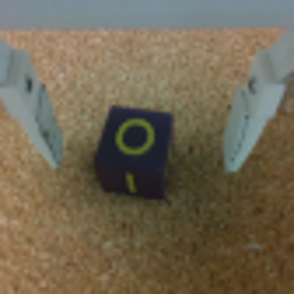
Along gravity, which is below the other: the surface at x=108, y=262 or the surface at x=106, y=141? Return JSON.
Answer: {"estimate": "surface at x=108, y=262"}
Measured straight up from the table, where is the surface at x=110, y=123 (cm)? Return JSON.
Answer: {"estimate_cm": 3.4}
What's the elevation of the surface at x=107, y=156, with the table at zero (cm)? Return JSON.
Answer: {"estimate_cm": 3.4}
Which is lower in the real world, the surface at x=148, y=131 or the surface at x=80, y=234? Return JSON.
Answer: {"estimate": "surface at x=80, y=234"}
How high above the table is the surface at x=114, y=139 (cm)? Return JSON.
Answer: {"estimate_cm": 3.4}
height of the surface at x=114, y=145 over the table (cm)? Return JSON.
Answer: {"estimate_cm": 3.4}
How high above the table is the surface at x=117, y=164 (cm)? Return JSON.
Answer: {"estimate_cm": 3.3}
